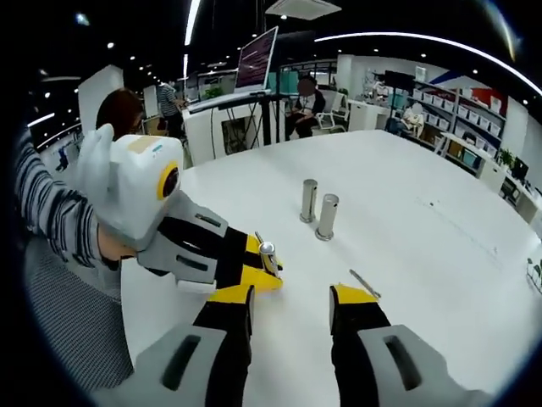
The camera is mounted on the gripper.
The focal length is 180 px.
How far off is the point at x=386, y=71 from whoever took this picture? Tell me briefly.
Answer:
Around 2.292 metres.
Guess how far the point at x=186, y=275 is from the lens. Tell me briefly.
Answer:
Maybe 0.113 metres.
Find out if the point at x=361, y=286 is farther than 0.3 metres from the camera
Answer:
no
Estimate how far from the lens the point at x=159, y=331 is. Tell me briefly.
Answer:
About 0.130 metres.
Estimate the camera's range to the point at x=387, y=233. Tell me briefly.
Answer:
It's about 0.247 metres away.
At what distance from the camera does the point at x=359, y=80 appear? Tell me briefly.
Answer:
Somewhere near 4.157 metres.
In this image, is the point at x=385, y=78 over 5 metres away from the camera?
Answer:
no
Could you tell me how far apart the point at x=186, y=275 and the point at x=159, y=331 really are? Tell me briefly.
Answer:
roughly 0.113 metres
